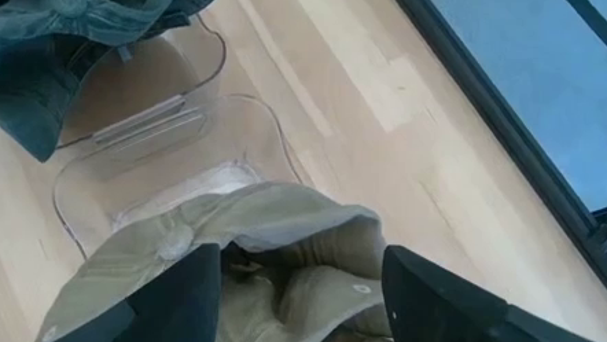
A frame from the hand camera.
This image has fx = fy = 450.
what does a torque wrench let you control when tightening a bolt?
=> how much turning force is applied
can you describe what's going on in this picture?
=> a gripper with two dark fingers is around a tan fabric cap above a light wooden surface. two clear bins sit next to each other, with dark blue-green fabric caps at one of them. a dark-framed edge with a bluish area beyond it runs along the right side.
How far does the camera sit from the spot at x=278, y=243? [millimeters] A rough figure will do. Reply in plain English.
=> The depth is 213 mm.
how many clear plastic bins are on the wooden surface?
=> there are two clear plastic bins.
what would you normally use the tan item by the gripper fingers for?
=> wearing on your head
